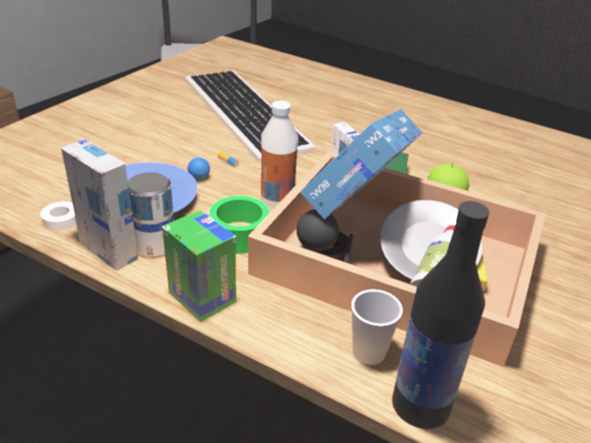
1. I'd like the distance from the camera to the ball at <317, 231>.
35.6 in
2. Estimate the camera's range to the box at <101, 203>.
34.2 in
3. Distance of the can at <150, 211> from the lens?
35.9 in
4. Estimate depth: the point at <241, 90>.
57.5 in
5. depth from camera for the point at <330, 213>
35.1 in
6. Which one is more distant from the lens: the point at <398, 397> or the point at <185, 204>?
the point at <185, 204>
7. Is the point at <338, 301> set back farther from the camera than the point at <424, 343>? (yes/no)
yes
